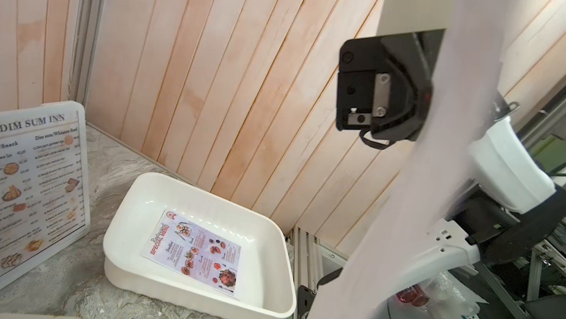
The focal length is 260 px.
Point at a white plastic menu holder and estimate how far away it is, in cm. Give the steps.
Pixel: (7, 159)
Edges: (1, 112), (20, 275)
Span in the image = sqrt((20 - 1)^2 + (275 - 112)^2) = 164 px
True span: about 20.6 cm
Distance = focal length * true span / span in the image = 260 * 20.6 / 164 = 32.7 cm
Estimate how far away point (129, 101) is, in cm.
72.6
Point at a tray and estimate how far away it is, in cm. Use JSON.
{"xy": [265, 294], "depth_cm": 55.6}
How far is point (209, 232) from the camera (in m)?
0.611
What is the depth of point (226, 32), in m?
0.628
